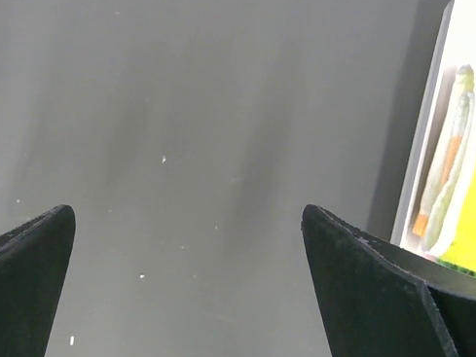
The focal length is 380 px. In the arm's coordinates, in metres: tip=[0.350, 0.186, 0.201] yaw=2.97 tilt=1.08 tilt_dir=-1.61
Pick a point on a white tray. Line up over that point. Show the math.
White tray: pixel (473, 36)
Going straight down, the gripper lands at: (240, 227)
Offset right in the picture ≈ 0.172 m
Offset up in the picture ≈ 0.130 m
Picture right, in the arm's axes = (cos(yaw), sin(yaw)) = (cos(2.97), sin(2.97)) = (-0.985, 0.171)
Picture up, in the arm's axes = (-sin(yaw), cos(yaw)) = (-0.171, -0.985)
Move = offset right × picture right + offset up × picture up = 0.172 × (-0.985, 0.171) + 0.130 × (-0.171, -0.985) = (-0.192, -0.099) m
Goal = tip + move = (0.350, 0.186) + (-0.192, -0.099) = (0.158, 0.087) m
Distance to move = √((-0.192)² + (-0.099)²) = 0.216 m
Lined up before the move (within 0.02 m)? 0.216 ≥ 0.02, so no
